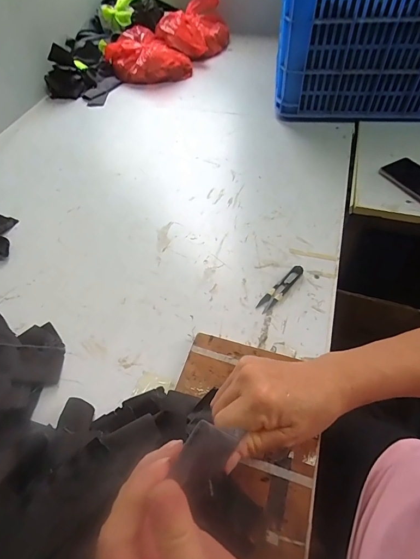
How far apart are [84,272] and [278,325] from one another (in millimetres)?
341

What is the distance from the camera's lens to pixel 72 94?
3.101 feet

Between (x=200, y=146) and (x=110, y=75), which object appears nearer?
(x=200, y=146)

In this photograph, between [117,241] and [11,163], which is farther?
[11,163]

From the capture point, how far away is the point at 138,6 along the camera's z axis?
1.051 meters

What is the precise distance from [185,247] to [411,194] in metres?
0.434

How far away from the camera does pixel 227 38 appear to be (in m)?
1.088

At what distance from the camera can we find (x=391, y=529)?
12.45 inches

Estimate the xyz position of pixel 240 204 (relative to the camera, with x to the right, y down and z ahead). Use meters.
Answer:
(0.059, -0.146, 0.641)

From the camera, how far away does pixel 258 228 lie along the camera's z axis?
23.62 inches

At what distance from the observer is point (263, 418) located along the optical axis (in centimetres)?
22.4

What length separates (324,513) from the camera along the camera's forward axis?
28.59 inches

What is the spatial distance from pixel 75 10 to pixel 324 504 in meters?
1.518

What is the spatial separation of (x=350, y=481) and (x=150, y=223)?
73.6 centimetres

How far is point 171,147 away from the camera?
0.785m

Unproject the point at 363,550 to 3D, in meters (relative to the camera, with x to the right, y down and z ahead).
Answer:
(0.155, 0.274, 0.332)

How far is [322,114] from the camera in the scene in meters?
0.781

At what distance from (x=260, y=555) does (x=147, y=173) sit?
0.671 meters

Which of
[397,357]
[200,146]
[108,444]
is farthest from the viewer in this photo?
[200,146]

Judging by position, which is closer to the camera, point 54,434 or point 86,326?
point 54,434

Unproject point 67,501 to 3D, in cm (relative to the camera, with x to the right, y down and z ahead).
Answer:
(-13.6, 21.2, 31.2)

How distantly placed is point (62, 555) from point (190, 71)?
3.676 feet

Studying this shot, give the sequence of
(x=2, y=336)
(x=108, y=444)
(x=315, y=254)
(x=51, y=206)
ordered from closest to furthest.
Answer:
(x=108, y=444) < (x=2, y=336) < (x=315, y=254) < (x=51, y=206)
